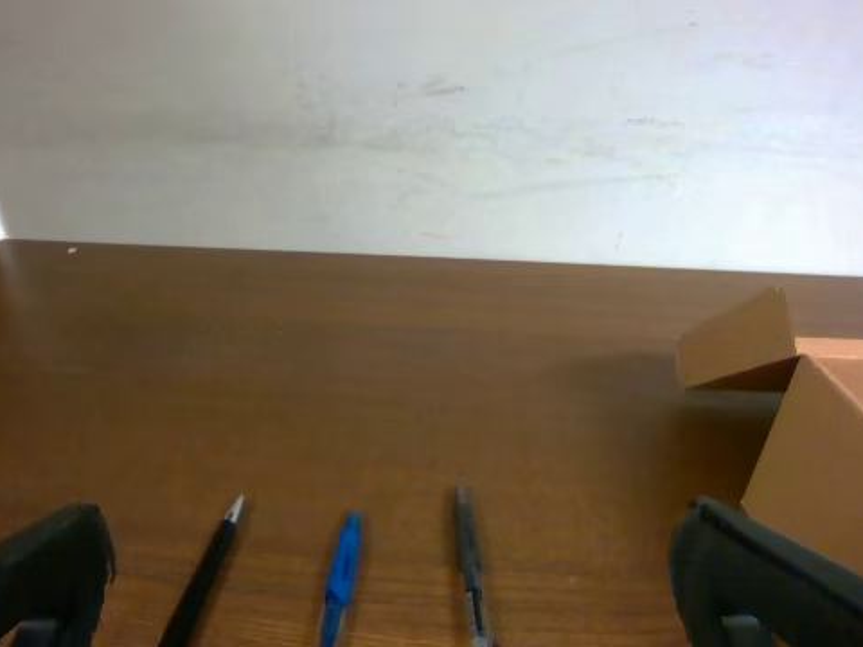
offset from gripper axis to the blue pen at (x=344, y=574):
1.0 inches left / 6.1 inches down
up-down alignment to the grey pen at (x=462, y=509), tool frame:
6.2 inches down
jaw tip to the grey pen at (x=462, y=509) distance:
9.2 inches
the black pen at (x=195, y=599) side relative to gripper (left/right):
Left
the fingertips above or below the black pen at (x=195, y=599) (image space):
Above
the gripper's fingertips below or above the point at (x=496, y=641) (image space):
Above
